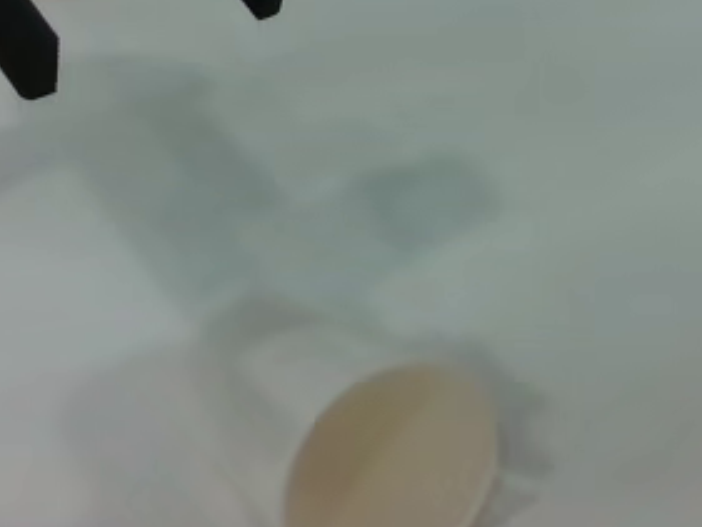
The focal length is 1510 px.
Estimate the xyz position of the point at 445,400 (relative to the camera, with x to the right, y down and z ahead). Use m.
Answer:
(0.033, 0.047, 0.524)

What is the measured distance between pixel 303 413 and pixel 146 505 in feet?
0.20

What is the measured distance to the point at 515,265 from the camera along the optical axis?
22.83 inches

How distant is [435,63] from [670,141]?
0.421ft

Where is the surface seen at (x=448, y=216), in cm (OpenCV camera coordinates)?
(3.9, -1.9, 61.0)

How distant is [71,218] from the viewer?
0.64 metres

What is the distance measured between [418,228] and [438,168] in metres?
0.04

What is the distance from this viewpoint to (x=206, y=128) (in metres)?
0.68

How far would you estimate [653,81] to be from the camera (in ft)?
2.22

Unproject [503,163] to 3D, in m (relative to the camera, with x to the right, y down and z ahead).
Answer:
(0.064, -0.042, 0.635)

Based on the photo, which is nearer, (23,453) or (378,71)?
(23,453)

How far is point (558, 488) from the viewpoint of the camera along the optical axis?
487mm

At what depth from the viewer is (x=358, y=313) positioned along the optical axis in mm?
567

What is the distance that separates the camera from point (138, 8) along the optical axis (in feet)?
2.59

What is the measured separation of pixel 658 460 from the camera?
490 millimetres

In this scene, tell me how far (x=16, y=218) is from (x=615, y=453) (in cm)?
28.3

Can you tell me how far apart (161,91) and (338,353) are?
0.716 ft

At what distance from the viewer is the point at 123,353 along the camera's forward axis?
22.25 inches

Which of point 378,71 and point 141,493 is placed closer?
point 141,493

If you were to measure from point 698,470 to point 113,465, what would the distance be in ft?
0.64
